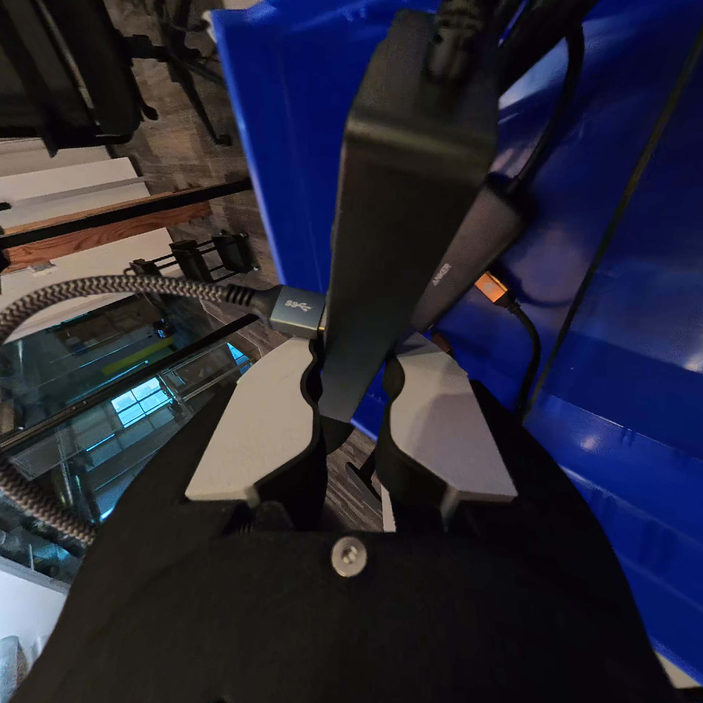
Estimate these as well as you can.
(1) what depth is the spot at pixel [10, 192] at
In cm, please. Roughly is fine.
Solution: 234 cm.
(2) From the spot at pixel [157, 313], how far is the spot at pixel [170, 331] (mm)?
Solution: That's roughly 432 mm.
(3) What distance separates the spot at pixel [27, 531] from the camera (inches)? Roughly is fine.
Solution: Roughly 127 in.
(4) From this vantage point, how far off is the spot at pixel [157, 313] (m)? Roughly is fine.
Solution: Estimated at 4.40 m.
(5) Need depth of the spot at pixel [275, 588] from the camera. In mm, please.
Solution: About 45 mm.
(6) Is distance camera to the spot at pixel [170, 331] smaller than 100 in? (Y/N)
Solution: N
